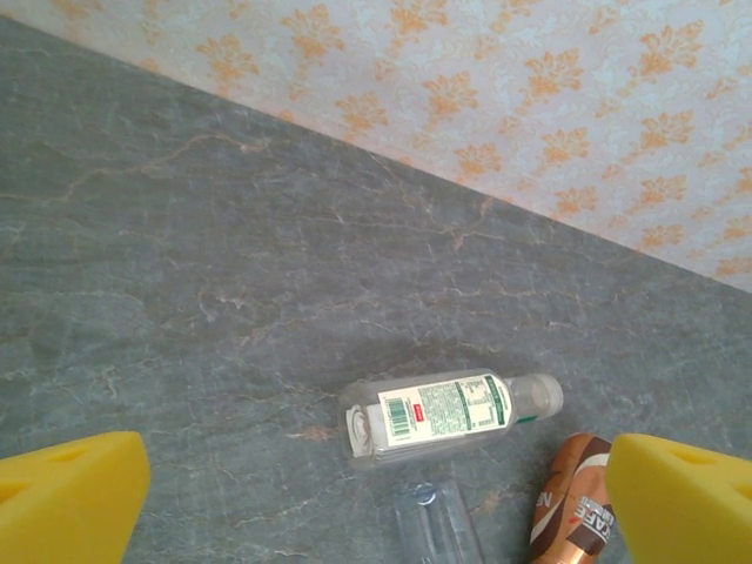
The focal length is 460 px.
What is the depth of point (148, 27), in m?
0.426
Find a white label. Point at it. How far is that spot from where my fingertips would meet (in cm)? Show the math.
Where the fingertips would meet: pixel (376, 454), depth ≈ 9.4 cm
White label: pixel (452, 408), depth ≈ 34.5 cm
Forward = object depth - fingertip depth = 34.5 - 9.4 = 25.1 cm
Right of the fingertips ≈ 6.1 cm
Down from the fingertips ≈ 5.9 cm
Straight-line distance = √(forward² + right² + down²) = √(25.1² + 6.1² + 5.9²) = 26.5 cm
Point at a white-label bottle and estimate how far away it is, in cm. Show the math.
Position in the image: (403, 420)
Edge pixels: (445, 373), (459, 449)
Apparent span = √((459 - 445)² + (449 - 373)²) = 77 px
True span ≈ 5.7 cm
Distance = focal length · true span / apparent span = 460 · 5.7 / 77 = 34.1 cm
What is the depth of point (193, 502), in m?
0.313
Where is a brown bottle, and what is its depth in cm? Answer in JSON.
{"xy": [572, 519], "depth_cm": 36.2}
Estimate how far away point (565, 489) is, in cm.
37.9
